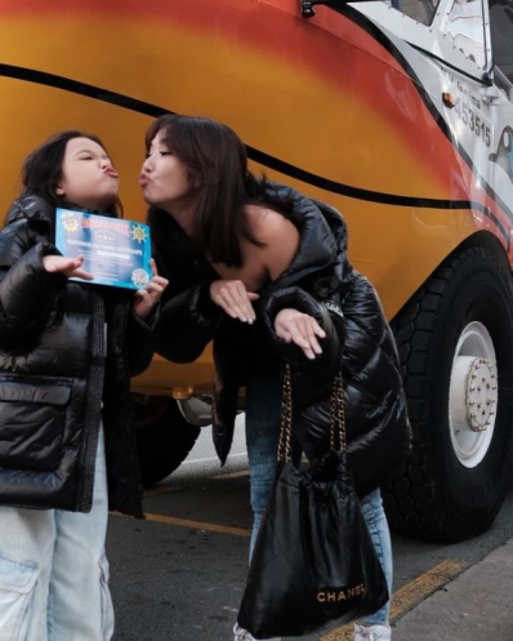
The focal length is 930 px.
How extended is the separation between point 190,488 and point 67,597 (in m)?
4.14

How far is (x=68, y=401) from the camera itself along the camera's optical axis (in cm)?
212

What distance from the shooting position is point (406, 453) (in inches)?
99.3

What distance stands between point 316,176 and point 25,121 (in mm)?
1051

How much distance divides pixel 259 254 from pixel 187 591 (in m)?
1.99

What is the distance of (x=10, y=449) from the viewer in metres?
2.07

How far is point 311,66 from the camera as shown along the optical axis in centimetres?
314

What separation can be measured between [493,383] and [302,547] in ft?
8.21

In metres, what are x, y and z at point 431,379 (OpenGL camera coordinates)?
(0.73, -0.24, -3.96)

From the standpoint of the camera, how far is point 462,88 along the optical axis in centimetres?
420

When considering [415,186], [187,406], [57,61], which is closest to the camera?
[57,61]

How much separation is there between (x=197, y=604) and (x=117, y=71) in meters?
2.09

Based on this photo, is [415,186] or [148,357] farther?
[415,186]

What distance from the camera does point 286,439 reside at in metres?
2.41

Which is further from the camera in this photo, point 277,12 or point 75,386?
point 277,12

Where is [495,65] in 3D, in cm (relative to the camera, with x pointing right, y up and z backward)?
(133, 142, -513)

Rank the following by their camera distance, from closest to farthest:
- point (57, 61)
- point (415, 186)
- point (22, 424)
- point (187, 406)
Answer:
1. point (22, 424)
2. point (57, 61)
3. point (415, 186)
4. point (187, 406)

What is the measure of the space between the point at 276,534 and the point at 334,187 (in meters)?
1.52

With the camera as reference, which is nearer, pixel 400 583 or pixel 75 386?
pixel 75 386

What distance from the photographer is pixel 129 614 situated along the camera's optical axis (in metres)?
3.58

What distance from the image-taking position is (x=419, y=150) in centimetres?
376

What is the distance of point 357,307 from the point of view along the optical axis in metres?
2.43

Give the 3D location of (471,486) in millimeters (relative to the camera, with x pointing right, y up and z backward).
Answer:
(995, -768, -4450)
